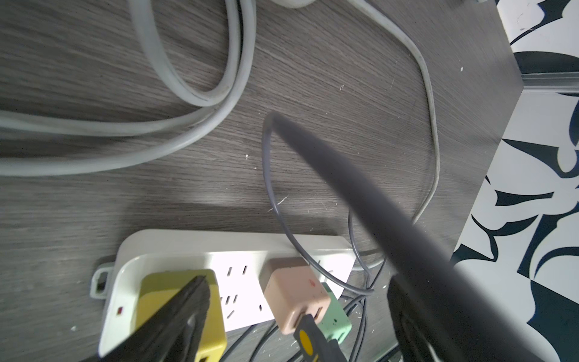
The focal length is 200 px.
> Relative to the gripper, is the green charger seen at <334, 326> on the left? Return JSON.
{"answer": false}
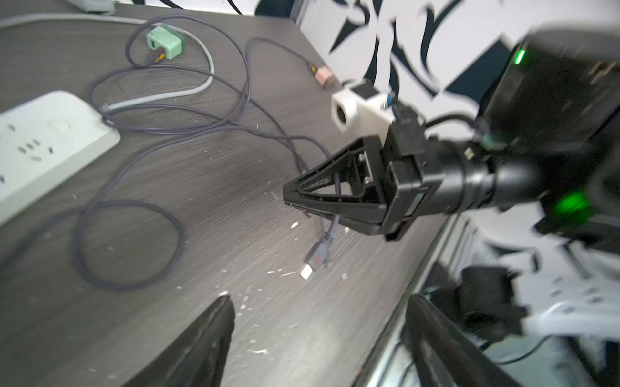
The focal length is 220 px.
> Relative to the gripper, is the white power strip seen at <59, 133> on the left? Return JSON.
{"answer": true}
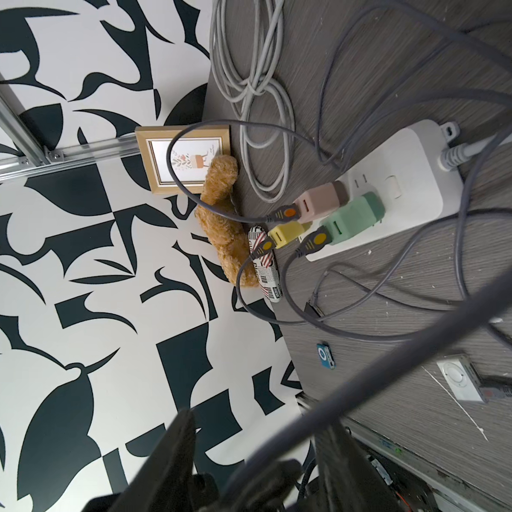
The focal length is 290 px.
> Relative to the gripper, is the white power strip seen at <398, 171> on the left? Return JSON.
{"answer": false}
